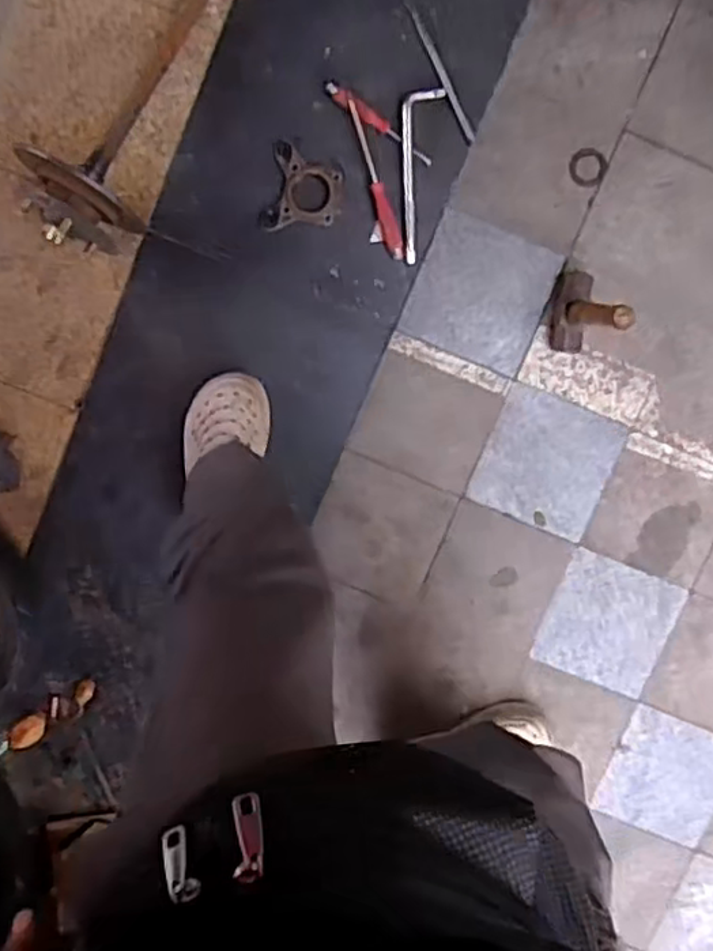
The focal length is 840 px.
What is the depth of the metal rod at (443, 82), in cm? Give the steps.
Endpoints: (410, 5), (473, 142)
Actual size ≈ 22.2 cm
Apparent size = √((473 - 410)² + (142 - 5)²) = 151 px
Depth = focal length · actual size / apparent size = 840 · 22.2 / 151 = 123.5 cm
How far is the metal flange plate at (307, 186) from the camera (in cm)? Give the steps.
Endpoints: (281, 140), (281, 230)
Actual size ≈ 13.5 cm
Apparent size = 230 - 140 = 90 px
Depth = focal length · actual size / apparent size = 840 · 13.5 / 90 = 126.0 cm
